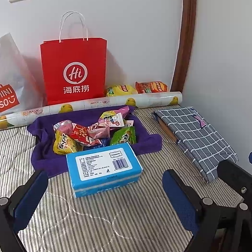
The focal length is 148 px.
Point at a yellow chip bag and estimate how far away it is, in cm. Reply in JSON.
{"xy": [122, 90], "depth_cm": 63.3}
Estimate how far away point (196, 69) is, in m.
0.631
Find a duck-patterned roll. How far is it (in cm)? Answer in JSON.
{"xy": [83, 107], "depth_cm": 51.7}
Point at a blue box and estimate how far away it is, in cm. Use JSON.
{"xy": [103, 169], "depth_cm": 30.4}
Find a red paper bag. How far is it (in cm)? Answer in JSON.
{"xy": [74, 71], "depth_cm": 47.8}
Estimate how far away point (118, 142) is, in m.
0.408
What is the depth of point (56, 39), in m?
0.493
